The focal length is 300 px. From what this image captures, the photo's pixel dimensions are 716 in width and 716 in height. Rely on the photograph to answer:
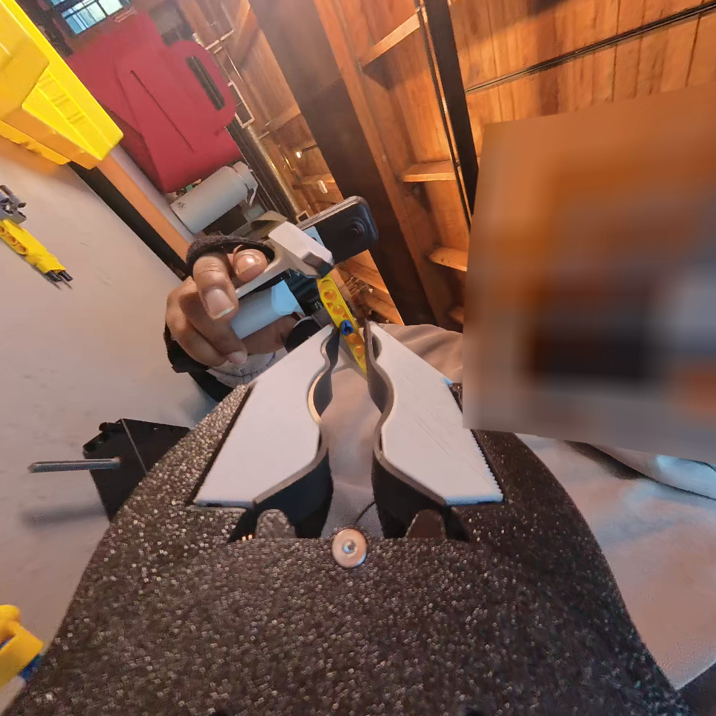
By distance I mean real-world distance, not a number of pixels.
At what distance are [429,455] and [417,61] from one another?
13.766 ft

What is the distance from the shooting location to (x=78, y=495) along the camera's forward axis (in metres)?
0.141

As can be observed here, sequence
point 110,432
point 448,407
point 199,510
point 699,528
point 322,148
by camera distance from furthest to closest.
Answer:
point 322,148 → point 699,528 → point 110,432 → point 448,407 → point 199,510

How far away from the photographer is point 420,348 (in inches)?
14.92

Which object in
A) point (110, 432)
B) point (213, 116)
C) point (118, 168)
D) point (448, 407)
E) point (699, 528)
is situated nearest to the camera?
point (448, 407)

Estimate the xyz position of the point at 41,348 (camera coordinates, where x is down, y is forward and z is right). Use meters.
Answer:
(-0.006, 0.183, -0.192)

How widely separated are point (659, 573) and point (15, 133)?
0.720 meters

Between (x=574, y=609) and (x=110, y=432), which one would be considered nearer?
(x=574, y=609)

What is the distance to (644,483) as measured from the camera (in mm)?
233

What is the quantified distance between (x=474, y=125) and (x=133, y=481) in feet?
12.694

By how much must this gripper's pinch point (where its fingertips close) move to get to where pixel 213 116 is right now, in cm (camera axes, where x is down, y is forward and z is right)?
(-66.1, 68.6, -40.3)

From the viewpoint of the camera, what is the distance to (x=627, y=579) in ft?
0.633

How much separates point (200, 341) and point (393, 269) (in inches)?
187.37

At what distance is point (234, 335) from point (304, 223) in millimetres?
121

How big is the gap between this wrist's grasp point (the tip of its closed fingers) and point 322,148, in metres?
4.118

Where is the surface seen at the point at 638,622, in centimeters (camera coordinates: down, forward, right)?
(15.7, 17.9, 16.7)

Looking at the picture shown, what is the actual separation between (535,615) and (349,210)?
0.888 ft

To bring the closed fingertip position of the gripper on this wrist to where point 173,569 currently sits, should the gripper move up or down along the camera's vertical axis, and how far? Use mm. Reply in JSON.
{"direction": "down", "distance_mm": 51}

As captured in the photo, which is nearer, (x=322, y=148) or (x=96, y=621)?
(x=96, y=621)

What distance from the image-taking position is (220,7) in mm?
4590

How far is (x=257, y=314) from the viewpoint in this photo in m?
0.217

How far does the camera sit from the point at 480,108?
2.822 meters

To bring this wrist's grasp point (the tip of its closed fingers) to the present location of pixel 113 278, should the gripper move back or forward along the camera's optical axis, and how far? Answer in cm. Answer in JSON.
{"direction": "forward", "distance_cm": 19.0}

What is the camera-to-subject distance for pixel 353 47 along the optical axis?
10.515 ft

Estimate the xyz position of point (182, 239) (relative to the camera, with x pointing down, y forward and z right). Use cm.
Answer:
(-23.9, 60.5, -35.3)

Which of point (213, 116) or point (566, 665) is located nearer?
point (566, 665)

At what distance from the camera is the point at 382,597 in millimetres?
46
